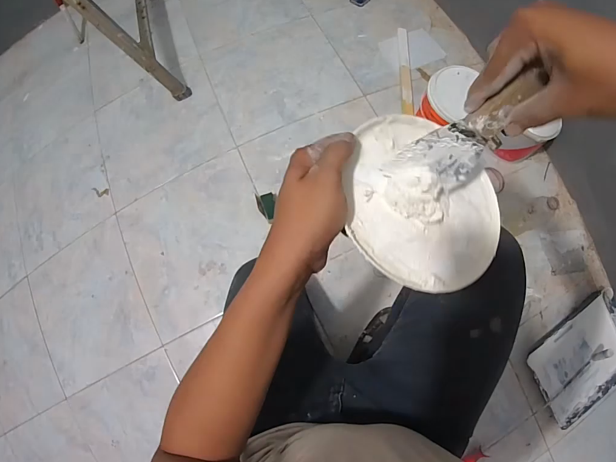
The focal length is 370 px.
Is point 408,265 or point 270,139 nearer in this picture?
point 408,265

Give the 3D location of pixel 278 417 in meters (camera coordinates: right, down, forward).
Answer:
(-0.054, 0.287, 0.530)

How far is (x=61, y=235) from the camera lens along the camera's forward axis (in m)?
0.95

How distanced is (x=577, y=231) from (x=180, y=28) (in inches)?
57.72

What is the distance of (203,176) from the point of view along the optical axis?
0.97 metres

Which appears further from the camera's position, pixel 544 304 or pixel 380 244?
pixel 544 304

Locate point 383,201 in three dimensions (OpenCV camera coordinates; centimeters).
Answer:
(6.9, -2.7, 33.7)

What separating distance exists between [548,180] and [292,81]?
0.83 m

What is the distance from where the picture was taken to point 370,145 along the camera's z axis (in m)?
0.35

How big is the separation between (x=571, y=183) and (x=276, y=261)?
1.08 meters

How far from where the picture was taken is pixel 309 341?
0.61 m

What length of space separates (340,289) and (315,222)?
61.7 cm

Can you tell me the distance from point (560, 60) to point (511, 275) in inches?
14.83

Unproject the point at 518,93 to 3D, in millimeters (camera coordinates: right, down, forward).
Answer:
(143, -102, 220)

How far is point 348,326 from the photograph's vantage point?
867mm

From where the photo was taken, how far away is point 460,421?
1.587 ft

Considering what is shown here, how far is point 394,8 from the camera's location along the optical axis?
3.684ft

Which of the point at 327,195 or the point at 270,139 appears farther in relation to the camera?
the point at 270,139

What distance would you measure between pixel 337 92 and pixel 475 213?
78.4cm

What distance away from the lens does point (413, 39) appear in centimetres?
107.1

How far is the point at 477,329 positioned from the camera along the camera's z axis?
0.46m
